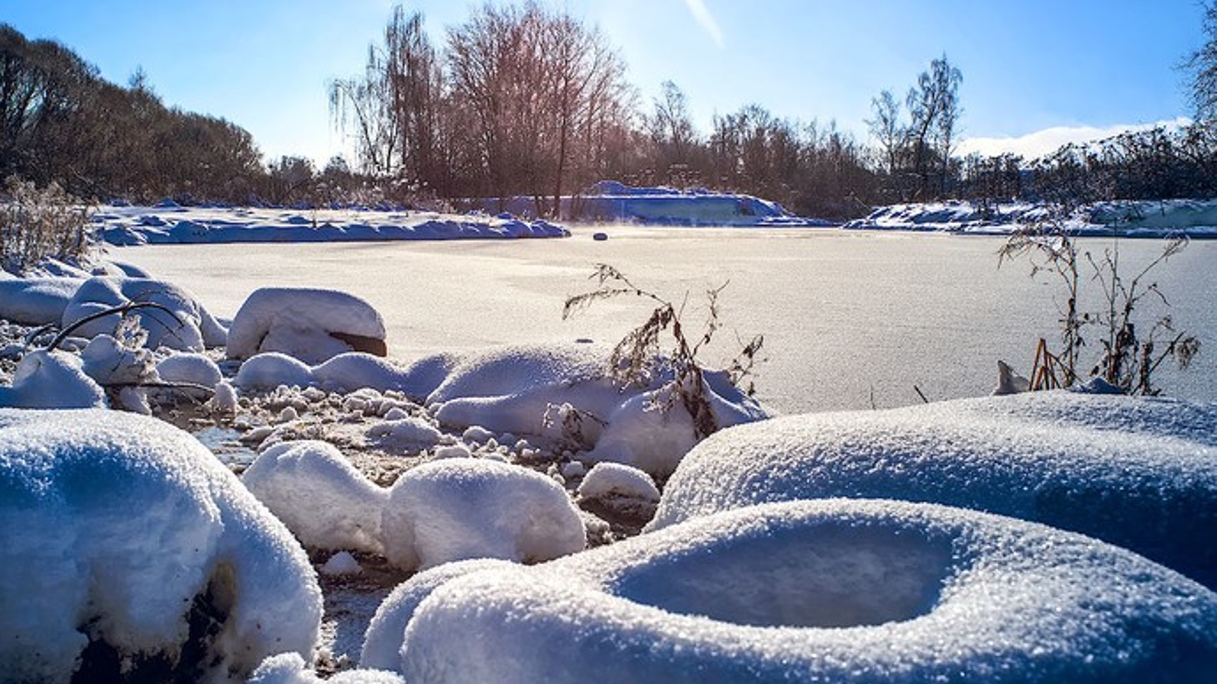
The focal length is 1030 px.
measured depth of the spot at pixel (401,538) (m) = 2.42
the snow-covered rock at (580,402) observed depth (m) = 3.58
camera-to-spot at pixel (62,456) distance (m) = 1.80
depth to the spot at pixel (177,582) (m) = 1.81
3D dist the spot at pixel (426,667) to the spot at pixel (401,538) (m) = 0.97
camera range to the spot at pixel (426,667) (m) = 1.45
